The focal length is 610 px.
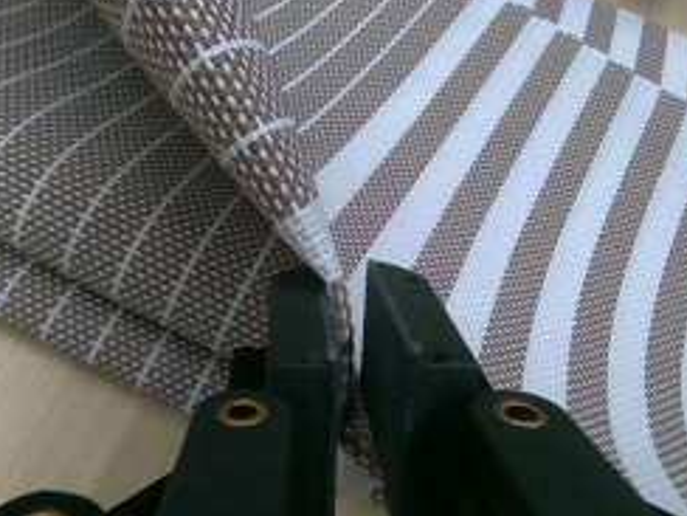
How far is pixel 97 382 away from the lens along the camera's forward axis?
5.63 inches

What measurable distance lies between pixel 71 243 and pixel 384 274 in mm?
68

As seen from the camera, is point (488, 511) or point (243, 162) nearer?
point (488, 511)

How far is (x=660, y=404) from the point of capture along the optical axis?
0.17m

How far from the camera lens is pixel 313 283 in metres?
0.10

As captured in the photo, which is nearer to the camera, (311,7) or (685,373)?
(685,373)

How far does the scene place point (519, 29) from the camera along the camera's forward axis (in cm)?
24.0

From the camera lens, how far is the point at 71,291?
13.8cm

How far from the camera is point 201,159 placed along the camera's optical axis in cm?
15.9

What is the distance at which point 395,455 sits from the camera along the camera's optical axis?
8.2cm

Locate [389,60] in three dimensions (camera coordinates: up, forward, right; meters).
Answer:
(0.067, 0.211, 0.015)

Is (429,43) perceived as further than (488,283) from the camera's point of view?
Yes

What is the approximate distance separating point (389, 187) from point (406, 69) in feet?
0.17

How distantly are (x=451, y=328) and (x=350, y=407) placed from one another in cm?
2.7

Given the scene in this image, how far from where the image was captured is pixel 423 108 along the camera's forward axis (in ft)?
0.67

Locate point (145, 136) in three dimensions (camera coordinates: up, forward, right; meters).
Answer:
(0.032, 0.159, -0.053)

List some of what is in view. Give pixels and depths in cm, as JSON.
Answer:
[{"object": "mat", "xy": [564, 176], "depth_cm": 20.5}]

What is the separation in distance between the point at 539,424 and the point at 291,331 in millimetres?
34
